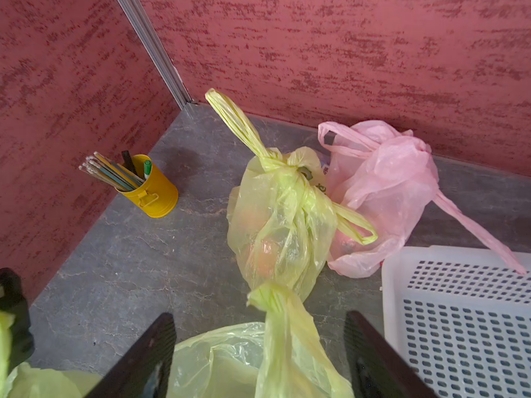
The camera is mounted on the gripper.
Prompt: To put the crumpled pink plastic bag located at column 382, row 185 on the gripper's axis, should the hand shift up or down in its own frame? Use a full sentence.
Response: In gripper coordinates, the vertical direction toward the crumpled pink plastic bag located at column 382, row 185 is down.

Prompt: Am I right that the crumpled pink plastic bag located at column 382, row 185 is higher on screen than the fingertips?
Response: Yes.

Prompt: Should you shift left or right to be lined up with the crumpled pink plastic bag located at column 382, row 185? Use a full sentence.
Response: The lateral correction needed for the crumpled pink plastic bag located at column 382, row 185 is to the right.

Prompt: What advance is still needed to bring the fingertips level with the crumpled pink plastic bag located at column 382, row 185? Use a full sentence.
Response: Depth-wise, along the approach, the crumpled pink plastic bag located at column 382, row 185 lies in front of the fingers by 23.7 centimeters.

